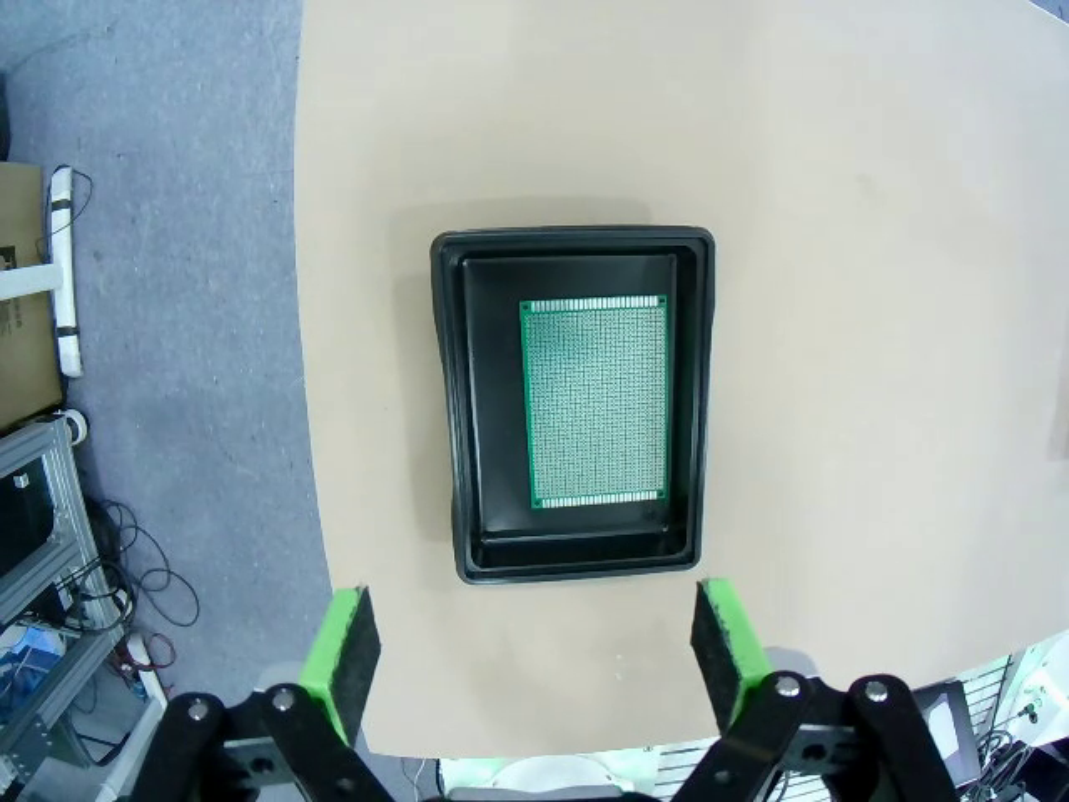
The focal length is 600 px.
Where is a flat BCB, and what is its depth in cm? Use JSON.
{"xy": [593, 403], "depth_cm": 33.0}
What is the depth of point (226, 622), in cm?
134.8
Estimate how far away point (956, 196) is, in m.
0.310
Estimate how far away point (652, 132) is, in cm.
29.3
